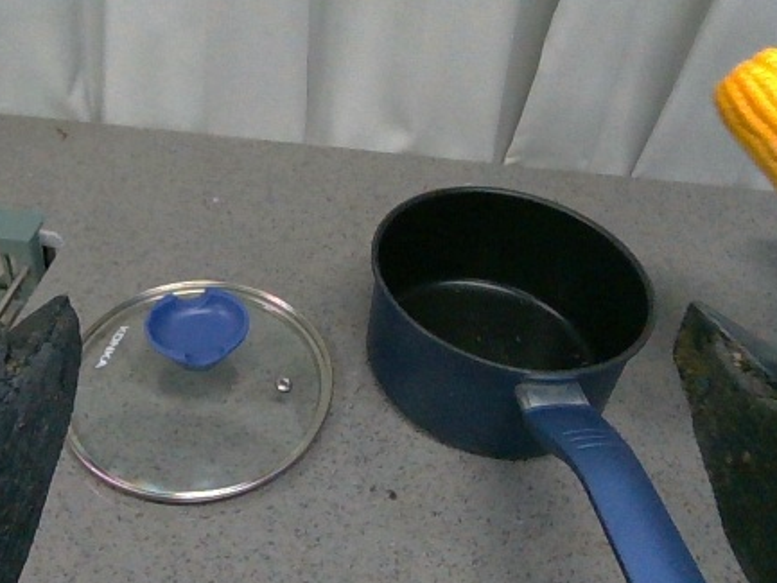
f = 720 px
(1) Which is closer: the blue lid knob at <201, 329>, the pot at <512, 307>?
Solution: the blue lid knob
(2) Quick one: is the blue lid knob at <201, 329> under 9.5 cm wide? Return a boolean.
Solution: true
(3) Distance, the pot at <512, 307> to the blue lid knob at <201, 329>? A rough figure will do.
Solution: 0.23 m
